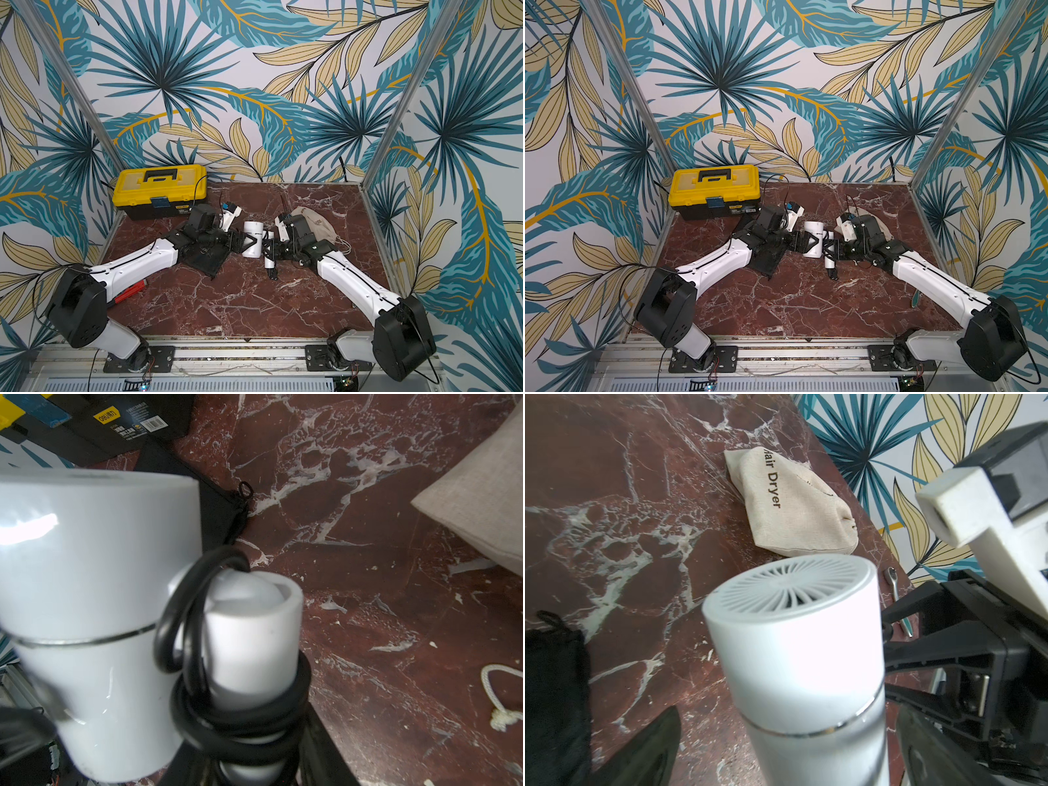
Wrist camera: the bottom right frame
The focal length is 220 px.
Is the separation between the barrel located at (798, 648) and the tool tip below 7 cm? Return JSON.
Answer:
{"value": true}
